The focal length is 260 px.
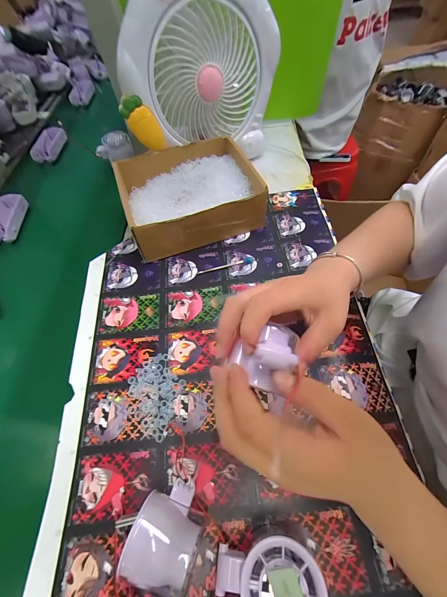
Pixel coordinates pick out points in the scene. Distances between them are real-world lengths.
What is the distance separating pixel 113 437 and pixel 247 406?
0.197 m

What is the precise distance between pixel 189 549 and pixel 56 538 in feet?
0.457

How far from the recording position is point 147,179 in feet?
1.548

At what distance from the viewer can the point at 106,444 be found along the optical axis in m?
0.274

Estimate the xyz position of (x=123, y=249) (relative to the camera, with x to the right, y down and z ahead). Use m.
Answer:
(-0.163, -0.079, 0.418)

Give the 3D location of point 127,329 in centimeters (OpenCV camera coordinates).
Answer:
(-13.2, 4.3, 34.7)

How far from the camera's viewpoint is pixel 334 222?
936 mm

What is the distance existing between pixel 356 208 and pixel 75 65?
98.8 cm

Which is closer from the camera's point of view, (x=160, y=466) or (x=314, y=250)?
(x=160, y=466)

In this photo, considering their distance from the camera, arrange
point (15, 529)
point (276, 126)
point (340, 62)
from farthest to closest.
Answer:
1. point (15, 529)
2. point (340, 62)
3. point (276, 126)

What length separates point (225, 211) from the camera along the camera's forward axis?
0.377 metres

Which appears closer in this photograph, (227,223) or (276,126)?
(227,223)

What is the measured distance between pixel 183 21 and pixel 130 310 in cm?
40.8

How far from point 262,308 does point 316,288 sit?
6.0cm

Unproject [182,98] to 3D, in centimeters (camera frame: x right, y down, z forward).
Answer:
(-6.6, -31.7, 42.1)

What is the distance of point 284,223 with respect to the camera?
43.6cm

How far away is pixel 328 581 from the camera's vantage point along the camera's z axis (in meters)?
0.213

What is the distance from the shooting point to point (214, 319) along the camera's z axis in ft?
1.142

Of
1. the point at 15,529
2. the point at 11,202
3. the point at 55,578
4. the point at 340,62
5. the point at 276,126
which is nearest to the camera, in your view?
the point at 55,578

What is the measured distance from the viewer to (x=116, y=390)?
30.4 cm

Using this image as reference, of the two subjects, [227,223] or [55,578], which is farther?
[227,223]

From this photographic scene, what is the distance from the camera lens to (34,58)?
0.722 meters

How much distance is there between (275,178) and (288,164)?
0.144 feet
